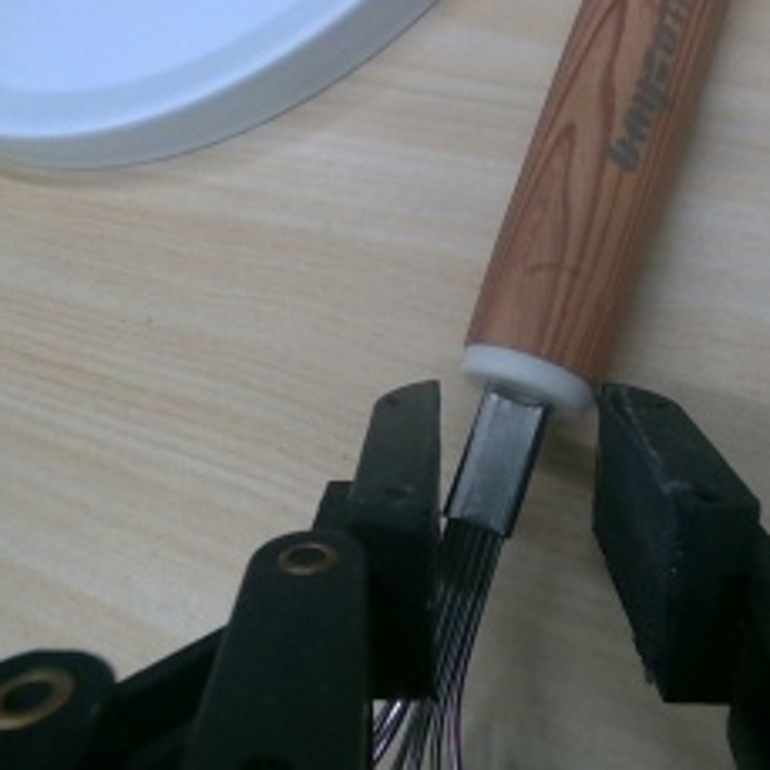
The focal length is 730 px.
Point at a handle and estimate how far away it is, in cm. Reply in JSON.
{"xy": [627, 85], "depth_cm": 11.4}
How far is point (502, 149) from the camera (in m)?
0.14
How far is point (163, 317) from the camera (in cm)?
15.2
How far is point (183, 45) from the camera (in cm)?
15.2
